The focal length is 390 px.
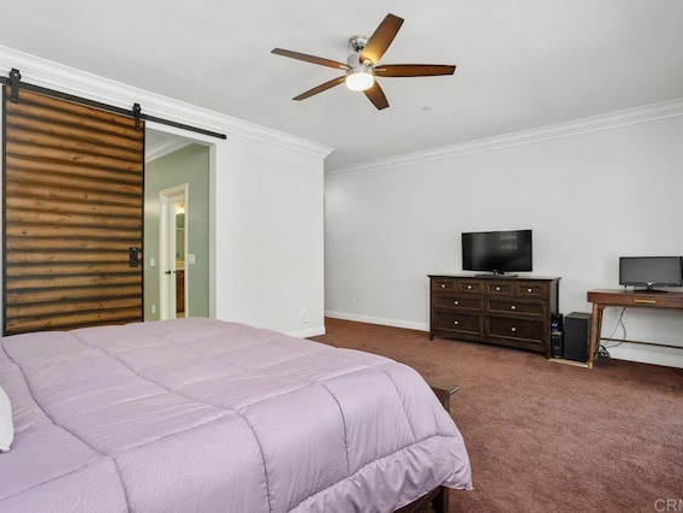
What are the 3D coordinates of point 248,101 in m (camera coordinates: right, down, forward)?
(-0.93, -1.53, 3.82)

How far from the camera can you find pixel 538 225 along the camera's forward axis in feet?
16.2

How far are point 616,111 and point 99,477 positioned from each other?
17.4 feet

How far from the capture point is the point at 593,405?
303 cm

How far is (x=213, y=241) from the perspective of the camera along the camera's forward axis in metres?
4.31

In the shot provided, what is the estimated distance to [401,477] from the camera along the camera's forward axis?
56.1 inches

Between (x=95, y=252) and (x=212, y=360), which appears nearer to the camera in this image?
(x=212, y=360)

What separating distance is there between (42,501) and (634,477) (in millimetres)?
2562

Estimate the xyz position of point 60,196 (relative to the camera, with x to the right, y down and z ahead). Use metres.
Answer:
(-2.32, -0.49, 3.12)

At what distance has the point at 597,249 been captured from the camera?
453 cm

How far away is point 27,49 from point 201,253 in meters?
2.48

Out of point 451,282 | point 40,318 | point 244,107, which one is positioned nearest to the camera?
point 40,318

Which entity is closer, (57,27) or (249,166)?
(57,27)

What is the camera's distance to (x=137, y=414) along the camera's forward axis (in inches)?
42.9

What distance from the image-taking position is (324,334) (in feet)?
18.2

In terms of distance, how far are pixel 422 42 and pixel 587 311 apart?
361 cm

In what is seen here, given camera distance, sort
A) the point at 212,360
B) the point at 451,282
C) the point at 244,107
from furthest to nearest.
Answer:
the point at 451,282 → the point at 244,107 → the point at 212,360

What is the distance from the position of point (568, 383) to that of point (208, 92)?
420 centimetres

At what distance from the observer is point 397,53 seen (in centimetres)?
292

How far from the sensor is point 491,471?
2.10 meters

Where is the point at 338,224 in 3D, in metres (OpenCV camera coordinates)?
(-0.06, -0.58, 7.04)

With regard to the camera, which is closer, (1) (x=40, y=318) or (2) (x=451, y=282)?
(1) (x=40, y=318)

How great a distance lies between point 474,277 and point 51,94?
4694 mm
